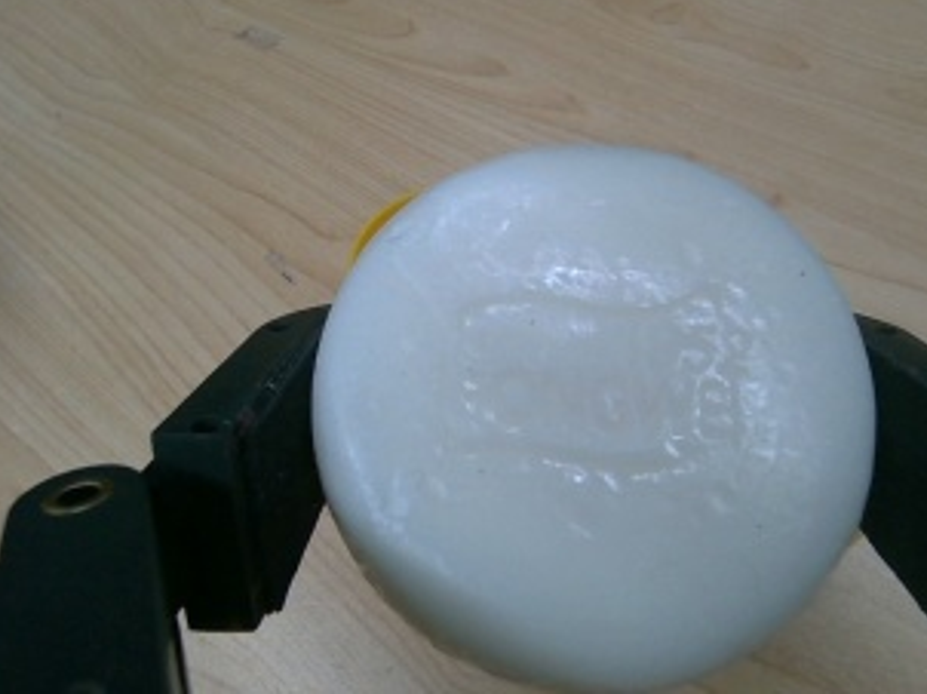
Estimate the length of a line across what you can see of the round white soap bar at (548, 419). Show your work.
Physical size ≈ 6.1 cm
Endpoints: (314, 419), (873, 419)
Size in the image = 873 - 314 = 559 px
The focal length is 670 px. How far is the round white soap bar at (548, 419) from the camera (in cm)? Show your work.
Distance = focal length * physical size / size in the image = 670 * 6.1 / 559 = 7.3 cm
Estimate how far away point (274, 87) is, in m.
0.278
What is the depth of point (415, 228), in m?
0.078
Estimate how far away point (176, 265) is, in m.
0.243
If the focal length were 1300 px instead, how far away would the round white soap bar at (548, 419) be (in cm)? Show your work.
Distance = focal length * physical size / size in the image = 1300 * 6.1 / 559 = 14.2 cm
